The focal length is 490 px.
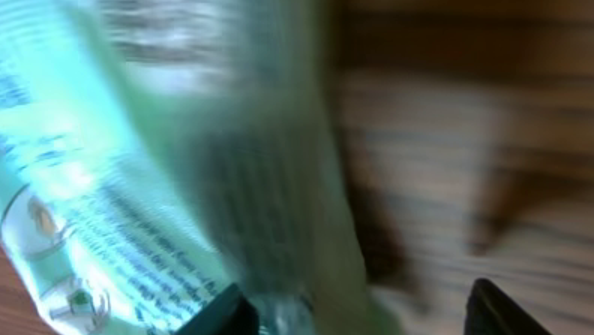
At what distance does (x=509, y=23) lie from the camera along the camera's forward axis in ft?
0.242

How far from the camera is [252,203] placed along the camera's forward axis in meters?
0.097

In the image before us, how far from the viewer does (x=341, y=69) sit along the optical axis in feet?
0.289

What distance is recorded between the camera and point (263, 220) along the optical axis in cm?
9.8

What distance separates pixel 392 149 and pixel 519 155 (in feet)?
0.079

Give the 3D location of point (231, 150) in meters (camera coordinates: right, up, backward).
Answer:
(-0.012, 0.003, -0.094)

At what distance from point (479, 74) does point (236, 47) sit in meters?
0.043

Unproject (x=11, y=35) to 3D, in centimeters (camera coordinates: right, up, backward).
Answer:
(-5.5, 2.6, -10.0)

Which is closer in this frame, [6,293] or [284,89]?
[284,89]

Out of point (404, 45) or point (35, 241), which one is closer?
point (404, 45)

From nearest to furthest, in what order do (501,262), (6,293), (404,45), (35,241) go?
(404,45)
(501,262)
(35,241)
(6,293)

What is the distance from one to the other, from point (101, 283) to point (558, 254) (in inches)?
4.06

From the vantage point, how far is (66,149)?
0.109m

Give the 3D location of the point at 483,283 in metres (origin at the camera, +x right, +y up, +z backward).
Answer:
(0.034, -0.021, -0.087)

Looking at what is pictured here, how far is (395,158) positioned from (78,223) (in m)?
0.073

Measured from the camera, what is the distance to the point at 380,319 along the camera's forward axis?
0.118 metres

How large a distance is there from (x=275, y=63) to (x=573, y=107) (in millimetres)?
53

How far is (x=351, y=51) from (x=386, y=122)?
1.5 centimetres

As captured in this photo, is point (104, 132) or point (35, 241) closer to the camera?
point (104, 132)

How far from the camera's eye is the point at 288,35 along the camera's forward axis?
0.084 m

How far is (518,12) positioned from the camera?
0.237ft

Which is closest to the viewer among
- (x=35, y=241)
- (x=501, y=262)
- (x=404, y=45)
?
(x=404, y=45)

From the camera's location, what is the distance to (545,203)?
90 mm
